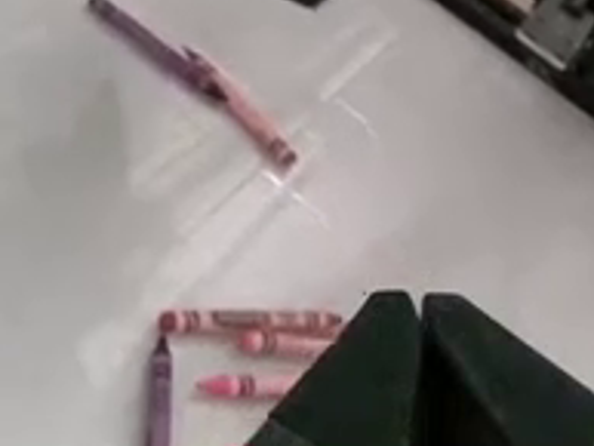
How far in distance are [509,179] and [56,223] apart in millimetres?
352

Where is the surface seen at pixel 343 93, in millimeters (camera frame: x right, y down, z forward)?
(30, -82, 630)

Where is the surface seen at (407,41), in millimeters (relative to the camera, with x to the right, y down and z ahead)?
(84, -138, 748)

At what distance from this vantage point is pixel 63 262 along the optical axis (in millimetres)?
393

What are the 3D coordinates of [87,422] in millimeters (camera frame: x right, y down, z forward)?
(-71, 67, 344)

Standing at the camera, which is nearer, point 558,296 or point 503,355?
point 503,355

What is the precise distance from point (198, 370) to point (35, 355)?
0.063m

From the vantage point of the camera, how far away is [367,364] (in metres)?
0.087

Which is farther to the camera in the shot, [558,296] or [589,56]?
[589,56]

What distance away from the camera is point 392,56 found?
71.4 centimetres

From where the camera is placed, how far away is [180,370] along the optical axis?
379 mm

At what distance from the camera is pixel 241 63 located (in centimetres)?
58.9

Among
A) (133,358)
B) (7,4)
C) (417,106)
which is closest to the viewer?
(133,358)

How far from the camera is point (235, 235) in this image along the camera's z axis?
1.520ft

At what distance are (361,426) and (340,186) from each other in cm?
47.1

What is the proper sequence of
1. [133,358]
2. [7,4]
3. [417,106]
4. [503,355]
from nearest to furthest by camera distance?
1. [503,355]
2. [133,358]
3. [7,4]
4. [417,106]

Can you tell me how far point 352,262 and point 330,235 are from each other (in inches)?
0.73

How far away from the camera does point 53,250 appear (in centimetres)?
39.5

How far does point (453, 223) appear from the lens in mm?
583

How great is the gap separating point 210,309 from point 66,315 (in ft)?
0.217

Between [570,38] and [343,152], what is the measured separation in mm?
314

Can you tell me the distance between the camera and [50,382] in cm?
34.8
